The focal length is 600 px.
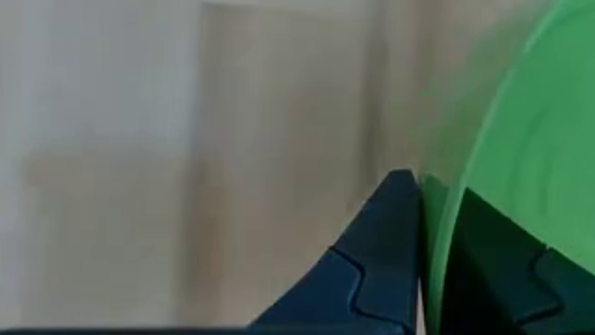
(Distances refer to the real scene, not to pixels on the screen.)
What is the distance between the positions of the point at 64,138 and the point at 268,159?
0.050 meters

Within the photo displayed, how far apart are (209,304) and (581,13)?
0.113 m

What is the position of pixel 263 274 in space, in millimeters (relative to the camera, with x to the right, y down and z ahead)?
(-8, 27, 159)

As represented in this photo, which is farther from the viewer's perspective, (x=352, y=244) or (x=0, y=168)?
(x=0, y=168)

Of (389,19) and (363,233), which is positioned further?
(389,19)

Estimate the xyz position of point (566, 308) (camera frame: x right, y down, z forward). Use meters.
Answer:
(0.027, 0.014, 0.060)

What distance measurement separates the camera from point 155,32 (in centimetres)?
15.4

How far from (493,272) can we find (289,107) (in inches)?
3.72

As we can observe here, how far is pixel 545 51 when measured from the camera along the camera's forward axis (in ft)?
0.413

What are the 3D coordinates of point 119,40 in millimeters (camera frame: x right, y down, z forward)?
(-43, -32, 154)

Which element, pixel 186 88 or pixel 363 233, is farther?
pixel 186 88

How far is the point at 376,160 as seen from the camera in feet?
0.516

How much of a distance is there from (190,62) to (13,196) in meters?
0.053

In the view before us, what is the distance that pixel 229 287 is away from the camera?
0.160 meters

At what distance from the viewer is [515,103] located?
13.0 centimetres

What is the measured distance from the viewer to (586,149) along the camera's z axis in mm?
133

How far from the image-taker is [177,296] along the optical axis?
160 mm

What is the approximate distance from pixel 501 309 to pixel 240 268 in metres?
0.102

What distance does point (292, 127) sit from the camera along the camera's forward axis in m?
0.156

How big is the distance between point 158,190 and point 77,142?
0.023 m

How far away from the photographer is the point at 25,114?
0.155 m
